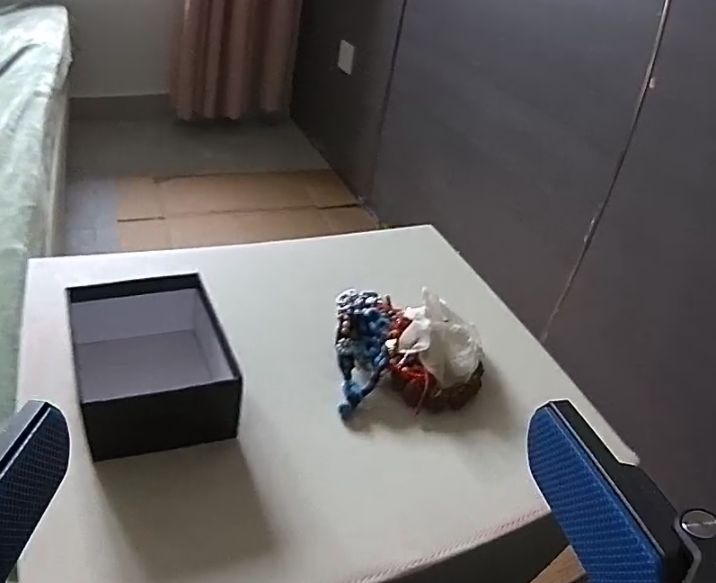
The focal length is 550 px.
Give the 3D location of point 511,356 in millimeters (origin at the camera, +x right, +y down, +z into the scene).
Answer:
(136, 59, 475)

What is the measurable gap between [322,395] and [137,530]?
0.561 feet

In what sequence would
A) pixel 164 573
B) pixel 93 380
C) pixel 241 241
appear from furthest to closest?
pixel 241 241
pixel 93 380
pixel 164 573

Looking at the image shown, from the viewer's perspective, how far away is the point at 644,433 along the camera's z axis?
762 mm

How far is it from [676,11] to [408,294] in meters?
0.561

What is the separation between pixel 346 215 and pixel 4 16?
3.854ft

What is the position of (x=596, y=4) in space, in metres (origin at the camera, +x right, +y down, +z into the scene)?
(0.390, -0.436, 0.732)

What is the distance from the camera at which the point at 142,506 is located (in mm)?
301

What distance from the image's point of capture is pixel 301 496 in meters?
0.334

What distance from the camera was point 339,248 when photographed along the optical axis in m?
0.568

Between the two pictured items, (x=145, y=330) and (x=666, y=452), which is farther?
(x=666, y=452)

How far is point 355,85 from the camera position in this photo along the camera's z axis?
4.964 ft

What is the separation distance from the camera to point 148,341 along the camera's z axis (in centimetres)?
40.7

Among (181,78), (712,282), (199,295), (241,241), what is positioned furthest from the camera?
(181,78)

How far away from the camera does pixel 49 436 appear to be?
96mm

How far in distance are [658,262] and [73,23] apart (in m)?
1.774

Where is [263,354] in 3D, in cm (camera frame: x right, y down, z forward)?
(-7.3, 5.0, 43.0)

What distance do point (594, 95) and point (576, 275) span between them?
11.59 inches

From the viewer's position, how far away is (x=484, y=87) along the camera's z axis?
3.357 ft

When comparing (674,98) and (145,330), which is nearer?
(145,330)

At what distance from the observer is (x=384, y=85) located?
4.457ft

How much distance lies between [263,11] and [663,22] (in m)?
1.386

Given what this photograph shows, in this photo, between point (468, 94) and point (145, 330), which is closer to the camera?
point (145, 330)
